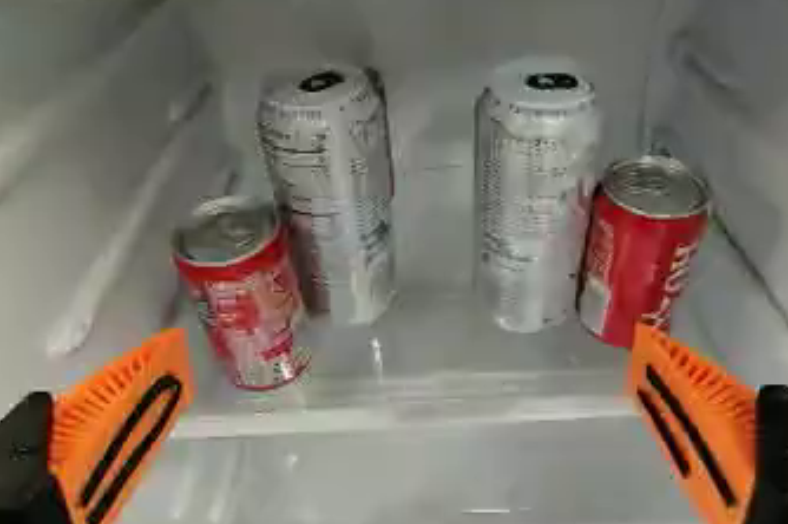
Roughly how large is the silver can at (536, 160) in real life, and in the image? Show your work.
Physical size ≈ 16.0 cm
Endpoints: (527, 332), (542, 58)
Size in the image = √((542 - 527)² + (332 - 58)²) = 274 px
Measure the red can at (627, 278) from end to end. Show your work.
Physical size ≈ 11.1 cm
Endpoints: (606, 343), (667, 159)
Size in the image = √((667 - 606)² + (343 - 159)²) = 194 px
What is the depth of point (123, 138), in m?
0.331
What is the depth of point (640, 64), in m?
0.470
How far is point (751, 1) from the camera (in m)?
0.358
